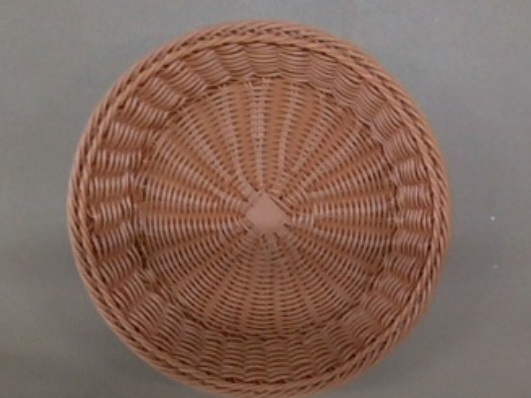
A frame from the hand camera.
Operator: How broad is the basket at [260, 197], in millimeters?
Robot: 290
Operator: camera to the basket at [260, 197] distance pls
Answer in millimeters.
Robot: 522
